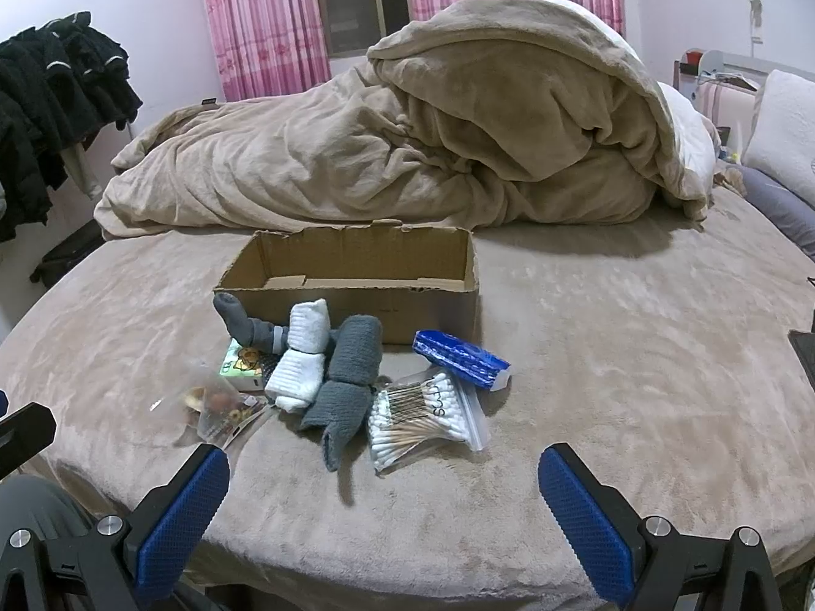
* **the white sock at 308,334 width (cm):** 3.3
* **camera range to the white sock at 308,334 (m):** 0.290
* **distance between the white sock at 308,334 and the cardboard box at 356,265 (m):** 0.172
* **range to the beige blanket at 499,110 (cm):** 38.3
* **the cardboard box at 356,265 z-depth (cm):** 43.9
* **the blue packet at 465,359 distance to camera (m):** 0.281
